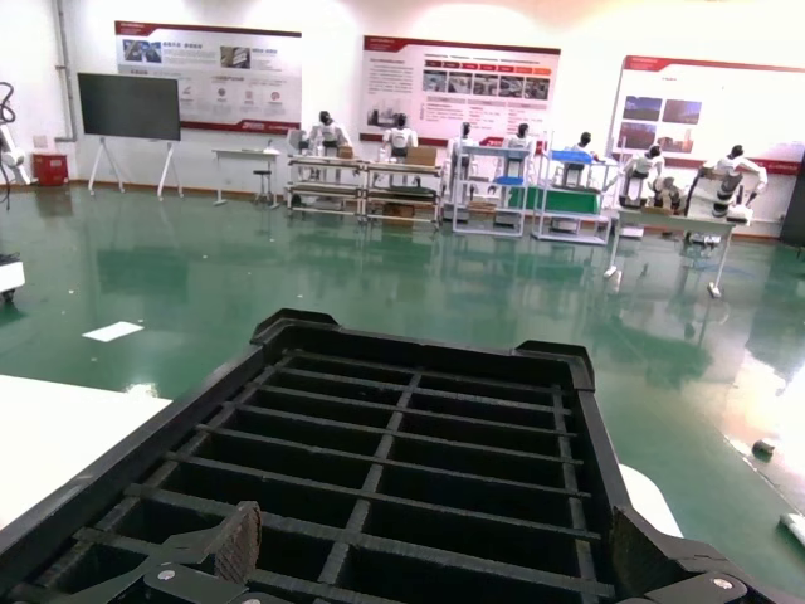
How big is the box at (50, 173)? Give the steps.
Actual size ≈ 40.9 cm
Endpoints: (50, 154), (50, 185)
Apparent size = 185 − 154 = 31 px
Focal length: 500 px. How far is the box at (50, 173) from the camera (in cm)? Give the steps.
Depth = focal length × actual size / apparent size = 500 × 40.9 / 31 = 659.7 cm
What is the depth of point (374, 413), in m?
0.449
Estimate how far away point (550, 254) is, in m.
5.215
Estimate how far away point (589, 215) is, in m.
5.628
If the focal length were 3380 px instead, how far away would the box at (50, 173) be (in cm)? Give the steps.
Depth = focal length × actual size / apparent size = 3380 × 40.9 / 31 = 4459.4 cm
